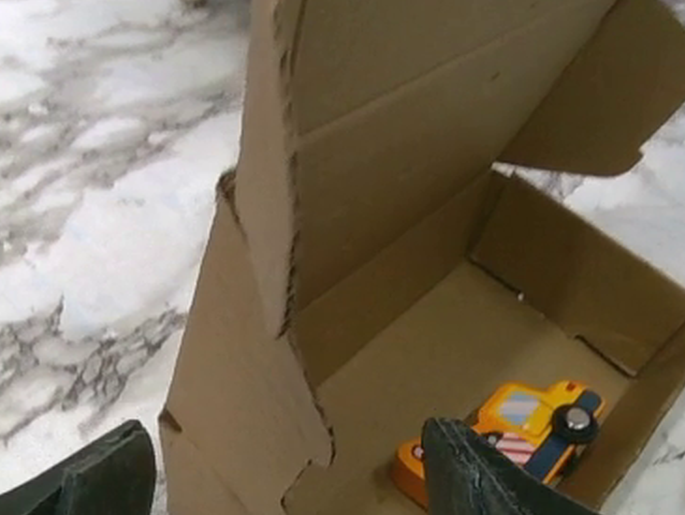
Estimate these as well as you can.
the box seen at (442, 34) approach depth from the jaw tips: 0.06 metres
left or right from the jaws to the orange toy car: right
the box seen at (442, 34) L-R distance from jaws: right: 0.03 metres
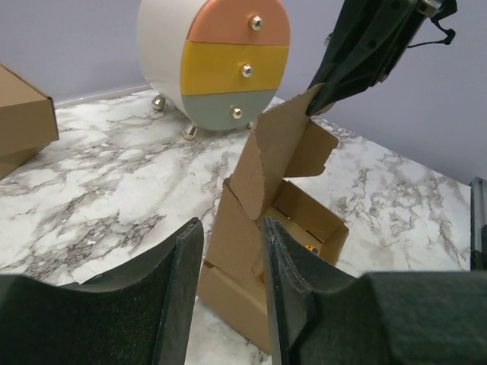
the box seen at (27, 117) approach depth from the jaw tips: 0.21 metres
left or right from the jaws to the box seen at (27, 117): left
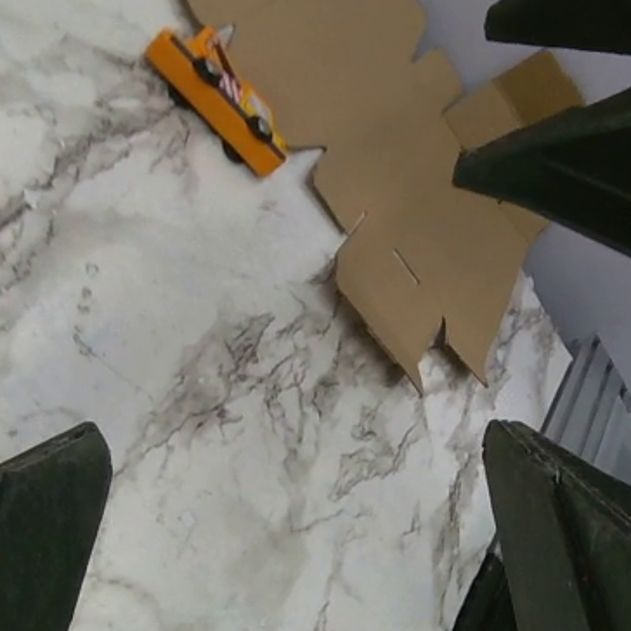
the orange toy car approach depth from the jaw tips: 0.25 metres
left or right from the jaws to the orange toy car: left
